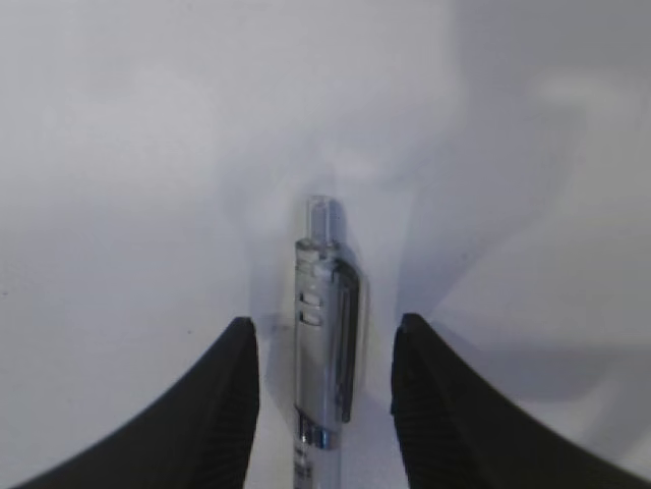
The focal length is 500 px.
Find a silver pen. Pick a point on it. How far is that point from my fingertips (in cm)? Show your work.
Where the fingertips would meet: pixel (323, 329), depth ≈ 12.1 cm
Silver pen: pixel (327, 279), depth ≈ 11.9 cm
Forward = object depth - fingertip depth = 11.9 - 12.1 = -0.2 cm
Right of the fingertips ≈ 0.1 cm
Down from the fingertips ≈ -1.2 cm
Distance = √(forward² + right² + down²) = √((-0.2)² + 0.1² + (-1.2)²) = 1.2 cm
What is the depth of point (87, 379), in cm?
13.6
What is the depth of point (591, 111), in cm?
11.8
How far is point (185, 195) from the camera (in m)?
0.125
